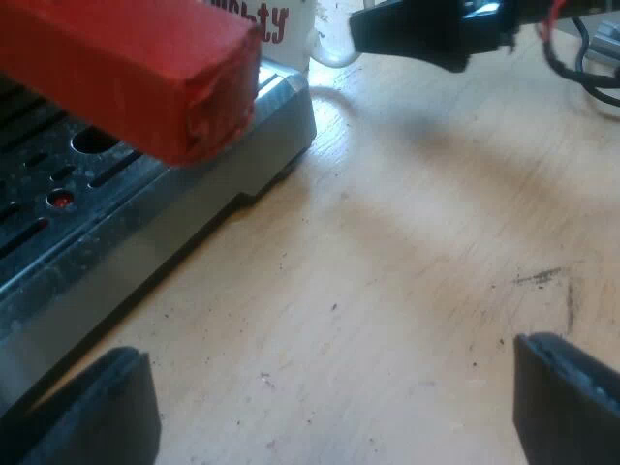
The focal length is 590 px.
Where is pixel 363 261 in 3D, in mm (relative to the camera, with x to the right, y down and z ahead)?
(24, 7, 310)

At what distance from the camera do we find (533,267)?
0.322m

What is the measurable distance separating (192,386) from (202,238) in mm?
86

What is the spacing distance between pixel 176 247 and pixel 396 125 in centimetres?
19.2

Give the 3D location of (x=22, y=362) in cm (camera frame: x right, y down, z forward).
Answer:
(-10.6, 4.1, 21.2)

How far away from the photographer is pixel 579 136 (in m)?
0.416

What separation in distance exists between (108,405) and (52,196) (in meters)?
0.171

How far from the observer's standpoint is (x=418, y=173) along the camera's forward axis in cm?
36.6

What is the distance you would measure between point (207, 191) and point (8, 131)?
91 mm

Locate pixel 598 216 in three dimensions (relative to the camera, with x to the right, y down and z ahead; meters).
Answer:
(0.169, -0.019, 0.358)

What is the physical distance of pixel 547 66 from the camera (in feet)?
1.569

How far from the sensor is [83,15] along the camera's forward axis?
84 mm

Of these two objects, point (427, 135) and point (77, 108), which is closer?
point (77, 108)

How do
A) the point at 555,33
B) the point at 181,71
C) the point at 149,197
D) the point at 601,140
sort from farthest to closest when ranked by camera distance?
the point at 555,33
the point at 601,140
the point at 149,197
the point at 181,71

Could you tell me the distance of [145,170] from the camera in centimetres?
25.9

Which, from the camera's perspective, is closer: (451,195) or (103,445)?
(103,445)

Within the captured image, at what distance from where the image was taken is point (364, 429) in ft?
0.808

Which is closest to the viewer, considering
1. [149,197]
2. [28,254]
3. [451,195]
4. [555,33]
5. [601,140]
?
[28,254]

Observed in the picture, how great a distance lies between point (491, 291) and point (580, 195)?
112mm

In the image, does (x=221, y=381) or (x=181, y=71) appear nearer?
(x=181, y=71)

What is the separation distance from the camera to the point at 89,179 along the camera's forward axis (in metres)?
0.250

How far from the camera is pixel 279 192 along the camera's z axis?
33.9 centimetres

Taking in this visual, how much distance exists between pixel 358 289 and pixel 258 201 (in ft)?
0.264
